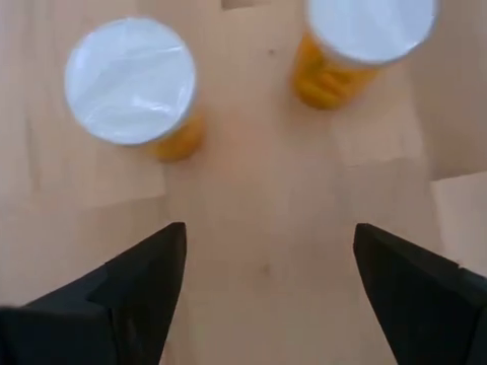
Operator: To slide the white cap at (131, 69) away from the bottle at (365, 31), which way do I push it, left or right, from the camera's view?
a: left b: right
Robot: a: left
Operator: If the bottle at (365, 31) and the white cap at (131, 69) were packed into a tray keeping their left-to-right order from the photo, which end would the white cap at (131, 69) go in, right or left?
a: right b: left
Robot: b: left
